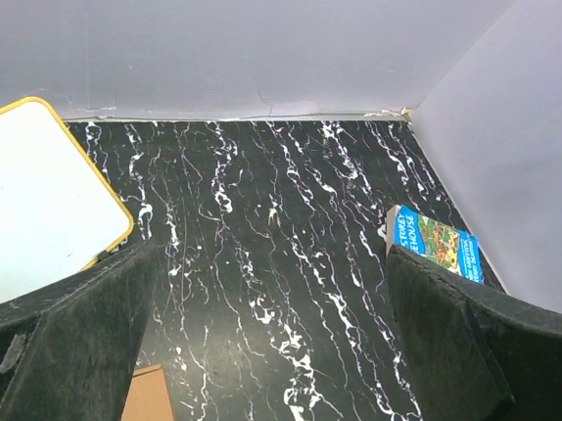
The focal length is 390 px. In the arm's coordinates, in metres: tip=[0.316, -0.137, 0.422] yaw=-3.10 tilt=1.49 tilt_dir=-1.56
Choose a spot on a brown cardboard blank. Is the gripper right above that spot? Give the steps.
Brown cardboard blank: at (148, 411)
Where the gripper would land: (150, 394)
Gap right in the image ≈ 0.001 m
Gap up in the image ≈ -0.017 m
Image right, in the arm's axes = (cos(yaw), sin(yaw)) = (cos(-3.10), sin(-3.10)) = (-0.999, -0.042)
Image up, in the arm's axes = (-sin(yaw), cos(yaw)) = (0.042, -0.999)
Move = gap right × image right + gap up × image up = 0.001 × (-0.999, -0.042) + (-0.017) × (0.042, -0.999) = (-0.002, 0.017) m
New position = tip + move = (0.316, -0.137) + (-0.002, 0.017) = (0.314, -0.120) m
Distance to move = √((-0.002)² + 0.017²) = 0.017 m
Lined up (within 0.02 m)? 0.017 < 0.02, so yes
